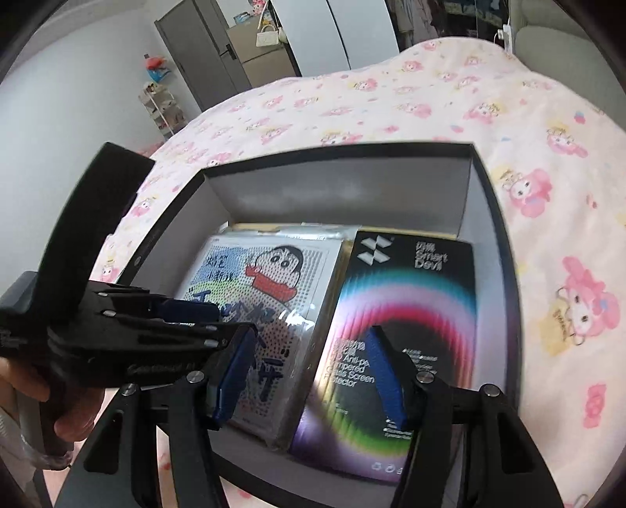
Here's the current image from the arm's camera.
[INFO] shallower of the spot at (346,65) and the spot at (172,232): the spot at (172,232)
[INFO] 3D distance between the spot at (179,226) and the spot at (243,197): 84 mm
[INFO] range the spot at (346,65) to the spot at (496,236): 1869 mm
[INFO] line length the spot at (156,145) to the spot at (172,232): 2380 mm
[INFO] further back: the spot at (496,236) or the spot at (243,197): the spot at (243,197)
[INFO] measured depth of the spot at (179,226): 244 mm
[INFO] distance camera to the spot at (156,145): 1807 mm
